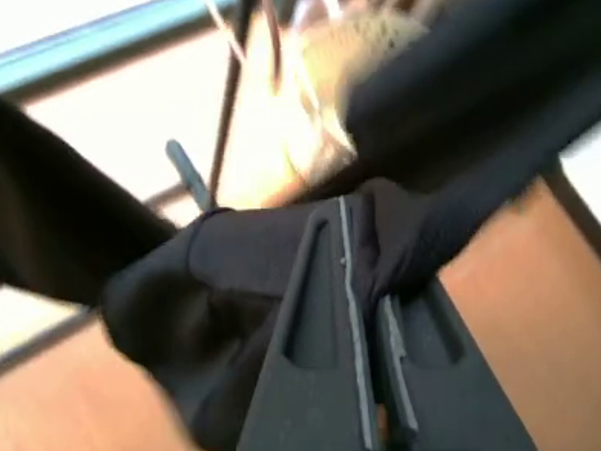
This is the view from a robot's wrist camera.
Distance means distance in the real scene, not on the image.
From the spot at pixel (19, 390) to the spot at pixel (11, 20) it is 0.833 metres.
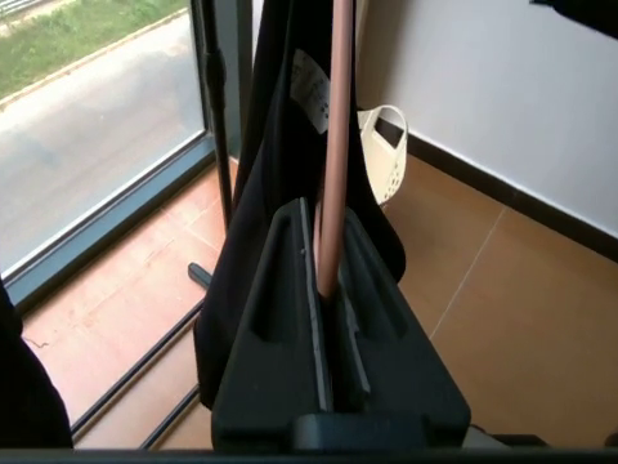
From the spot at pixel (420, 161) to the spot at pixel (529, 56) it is 0.537 metres.
